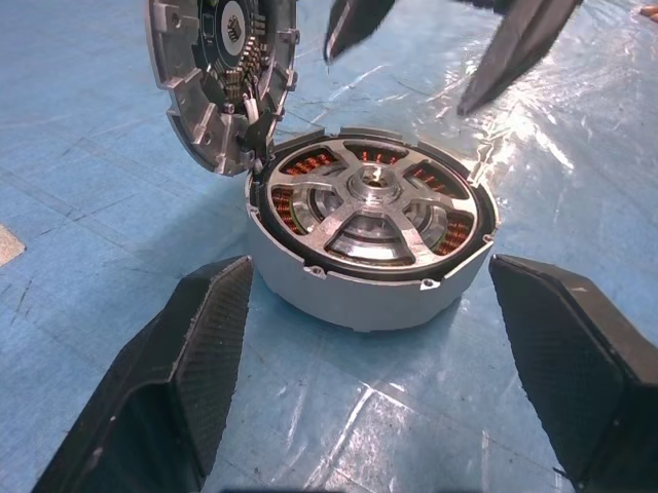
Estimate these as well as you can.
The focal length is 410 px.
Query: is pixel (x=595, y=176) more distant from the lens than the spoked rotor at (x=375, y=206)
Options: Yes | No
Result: Yes
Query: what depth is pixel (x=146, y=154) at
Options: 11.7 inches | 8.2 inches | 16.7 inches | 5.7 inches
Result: 8.2 inches
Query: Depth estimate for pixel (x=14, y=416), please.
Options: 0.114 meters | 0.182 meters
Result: 0.114 meters
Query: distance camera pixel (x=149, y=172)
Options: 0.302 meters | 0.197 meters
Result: 0.197 meters
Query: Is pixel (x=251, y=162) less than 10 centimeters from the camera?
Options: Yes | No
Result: No
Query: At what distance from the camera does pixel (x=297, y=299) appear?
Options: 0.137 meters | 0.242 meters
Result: 0.137 meters
